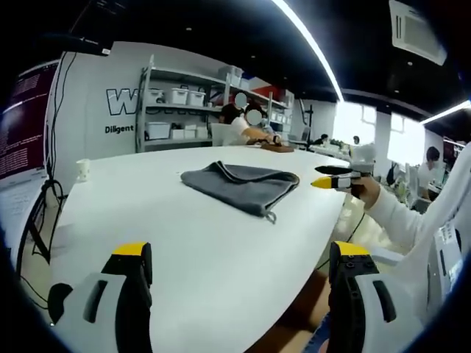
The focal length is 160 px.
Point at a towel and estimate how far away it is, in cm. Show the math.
Location: (239, 184)
Edges: (181, 179), (284, 196)
Size in the image = sqrt((284 - 181)**2 + (196 - 179)**2) = 104 px
Real size ~ 35.7 cm
Distance from the camera = focal length * real size / size in the image = 160 * 35.7 / 104 = 54.9 cm
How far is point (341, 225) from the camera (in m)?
1.757
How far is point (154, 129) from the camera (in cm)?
212.6
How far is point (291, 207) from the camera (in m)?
0.431
